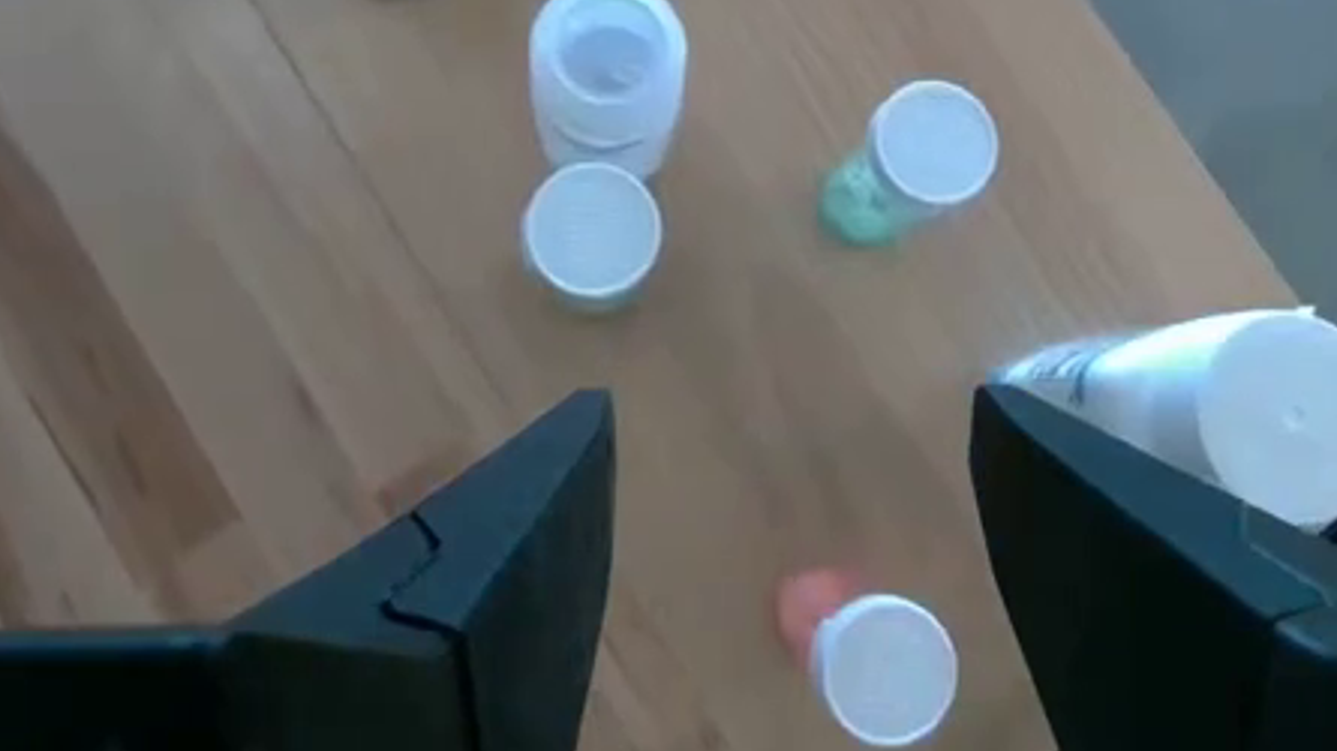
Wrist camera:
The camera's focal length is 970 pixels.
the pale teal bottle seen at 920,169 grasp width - 22 millimeters
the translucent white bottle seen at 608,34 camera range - 198 millimeters
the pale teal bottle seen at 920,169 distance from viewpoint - 198 millimeters
